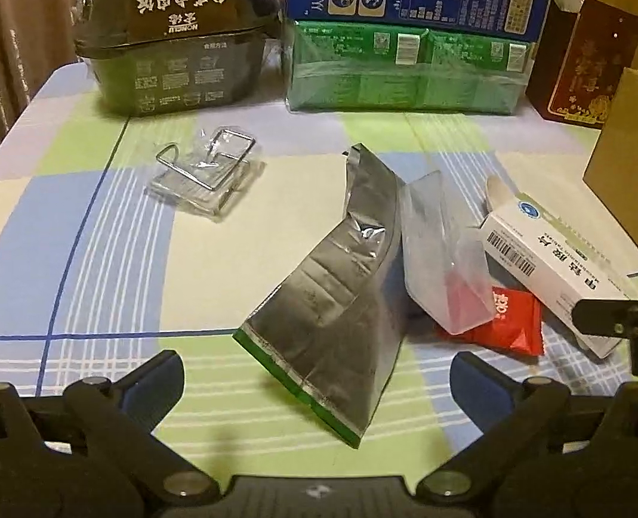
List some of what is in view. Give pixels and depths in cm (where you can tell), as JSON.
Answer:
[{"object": "wire clip", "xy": [207, 173]}, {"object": "dark food tub", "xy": [173, 24], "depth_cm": 33.2}, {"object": "clear plastic bag", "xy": [437, 262]}, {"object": "white medicine box", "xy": [546, 266], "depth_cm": 24.5}, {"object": "red packet", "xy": [509, 322], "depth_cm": 24.0}, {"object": "silver foil pouch", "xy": [333, 309], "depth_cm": 20.5}]

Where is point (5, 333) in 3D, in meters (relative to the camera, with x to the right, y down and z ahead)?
(-0.193, 0.047, 0.223)

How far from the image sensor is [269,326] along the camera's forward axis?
0.631 ft

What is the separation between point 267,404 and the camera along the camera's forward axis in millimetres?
216

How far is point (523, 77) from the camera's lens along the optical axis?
423 mm

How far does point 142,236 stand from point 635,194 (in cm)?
40.0

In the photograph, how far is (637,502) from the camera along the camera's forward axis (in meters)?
0.046

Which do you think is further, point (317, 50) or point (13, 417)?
point (317, 50)

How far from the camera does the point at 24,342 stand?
0.221 metres

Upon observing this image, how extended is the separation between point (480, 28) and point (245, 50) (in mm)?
235

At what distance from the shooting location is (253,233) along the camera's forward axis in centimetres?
30.0

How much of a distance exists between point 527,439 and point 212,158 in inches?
11.45

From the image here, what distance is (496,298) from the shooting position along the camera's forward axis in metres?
0.249

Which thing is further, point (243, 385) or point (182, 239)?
point (182, 239)

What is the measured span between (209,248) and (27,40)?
130.0 cm

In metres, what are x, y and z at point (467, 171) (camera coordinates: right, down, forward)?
(0.131, -0.077, 0.375)

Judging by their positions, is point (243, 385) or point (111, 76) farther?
point (111, 76)

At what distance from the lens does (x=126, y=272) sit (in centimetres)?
26.7
